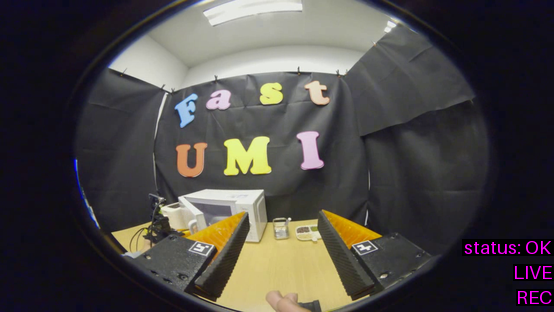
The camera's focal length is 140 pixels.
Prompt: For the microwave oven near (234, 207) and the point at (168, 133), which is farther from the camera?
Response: The point at (168, 133).

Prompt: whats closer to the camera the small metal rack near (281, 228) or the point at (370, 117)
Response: The small metal rack near (281, 228).

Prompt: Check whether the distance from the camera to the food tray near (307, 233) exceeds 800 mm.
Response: No.

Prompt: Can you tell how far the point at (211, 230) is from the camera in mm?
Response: 98 mm.

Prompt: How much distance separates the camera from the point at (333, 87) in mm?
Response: 1032 mm.

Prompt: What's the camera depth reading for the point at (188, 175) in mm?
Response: 954 mm.

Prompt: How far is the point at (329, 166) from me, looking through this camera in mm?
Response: 956 mm.

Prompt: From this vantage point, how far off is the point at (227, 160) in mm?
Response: 983 mm.

